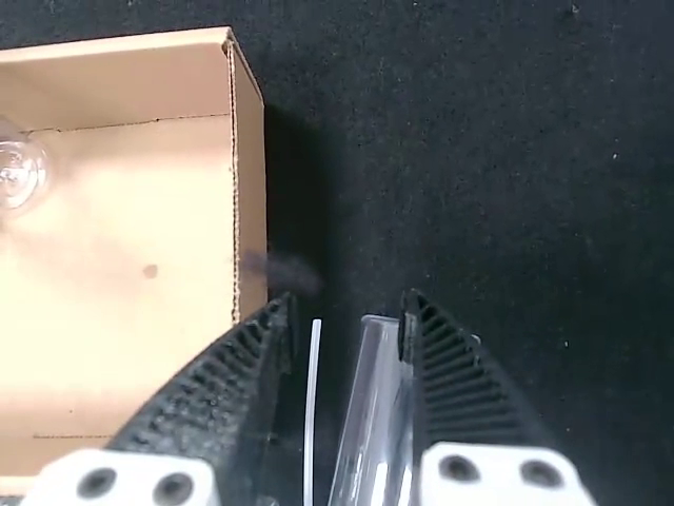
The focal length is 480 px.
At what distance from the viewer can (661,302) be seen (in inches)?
6.98

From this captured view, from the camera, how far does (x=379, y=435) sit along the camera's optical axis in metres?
0.176

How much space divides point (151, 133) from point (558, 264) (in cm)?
18.1

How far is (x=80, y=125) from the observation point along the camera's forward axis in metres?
0.220

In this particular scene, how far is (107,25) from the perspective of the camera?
0.756ft

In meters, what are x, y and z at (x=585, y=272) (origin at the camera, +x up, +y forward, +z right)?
(-0.010, 0.183, 0.097)

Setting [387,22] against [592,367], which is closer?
[592,367]

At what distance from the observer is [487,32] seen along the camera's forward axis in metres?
0.203

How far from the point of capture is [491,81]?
0.199 meters

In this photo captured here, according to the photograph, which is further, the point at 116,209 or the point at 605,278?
the point at 116,209

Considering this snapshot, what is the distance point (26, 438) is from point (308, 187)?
159 millimetres

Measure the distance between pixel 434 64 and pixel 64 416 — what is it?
21.5 centimetres

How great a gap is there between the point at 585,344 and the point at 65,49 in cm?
21.6

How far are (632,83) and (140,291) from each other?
219mm

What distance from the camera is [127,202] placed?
0.697 feet

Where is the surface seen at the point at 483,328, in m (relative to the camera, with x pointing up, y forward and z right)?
(-0.031, 0.185, 0.059)

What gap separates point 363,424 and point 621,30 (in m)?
0.188

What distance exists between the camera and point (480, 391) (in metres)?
0.096

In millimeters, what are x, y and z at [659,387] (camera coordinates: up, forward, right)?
(-51, 174, 120)

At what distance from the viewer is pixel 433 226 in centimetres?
19.3
